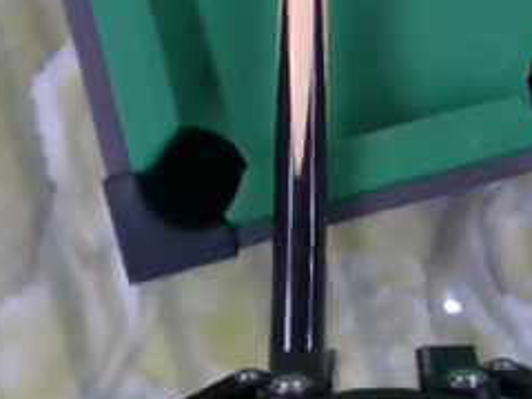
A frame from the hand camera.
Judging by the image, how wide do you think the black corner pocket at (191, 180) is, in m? 0.030m
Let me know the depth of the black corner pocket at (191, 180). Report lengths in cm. 36.7cm
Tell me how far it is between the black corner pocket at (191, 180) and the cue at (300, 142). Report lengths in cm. 5.2cm
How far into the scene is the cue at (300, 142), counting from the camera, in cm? 34.1cm
